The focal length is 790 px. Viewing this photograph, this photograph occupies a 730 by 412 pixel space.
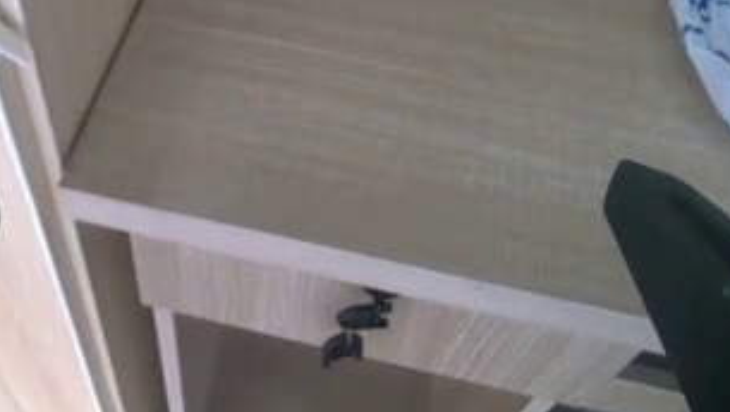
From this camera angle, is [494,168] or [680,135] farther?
[680,135]

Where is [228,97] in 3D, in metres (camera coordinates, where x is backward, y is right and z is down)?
(-0.436, -0.076, -0.060)

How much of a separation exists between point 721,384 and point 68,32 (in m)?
0.332

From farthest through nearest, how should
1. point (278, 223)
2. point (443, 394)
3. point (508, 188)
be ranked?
point (443, 394) > point (508, 188) > point (278, 223)

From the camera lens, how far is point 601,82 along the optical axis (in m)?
0.488

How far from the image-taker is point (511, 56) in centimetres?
48.9

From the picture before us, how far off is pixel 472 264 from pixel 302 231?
85 mm

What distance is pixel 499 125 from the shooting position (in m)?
0.456

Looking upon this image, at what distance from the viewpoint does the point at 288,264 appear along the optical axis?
0.407 meters

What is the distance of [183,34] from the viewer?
1.497ft

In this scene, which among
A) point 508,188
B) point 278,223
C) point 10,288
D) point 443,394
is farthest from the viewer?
point 443,394

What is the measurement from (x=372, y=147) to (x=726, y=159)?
7.69 inches

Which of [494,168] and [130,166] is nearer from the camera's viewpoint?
[130,166]

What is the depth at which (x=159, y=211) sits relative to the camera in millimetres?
388

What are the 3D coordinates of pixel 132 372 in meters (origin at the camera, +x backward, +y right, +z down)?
(-0.662, -0.201, 0.147)

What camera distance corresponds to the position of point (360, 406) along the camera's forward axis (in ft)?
3.127

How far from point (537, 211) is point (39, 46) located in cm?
26.0

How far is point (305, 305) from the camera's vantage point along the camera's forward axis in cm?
46.9

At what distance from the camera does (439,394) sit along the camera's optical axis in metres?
0.921

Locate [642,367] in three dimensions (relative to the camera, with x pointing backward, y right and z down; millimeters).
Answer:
(-481, 156, 94)

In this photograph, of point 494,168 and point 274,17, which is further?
point 274,17

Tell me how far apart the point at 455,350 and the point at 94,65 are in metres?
0.269

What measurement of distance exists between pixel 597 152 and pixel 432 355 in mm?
154
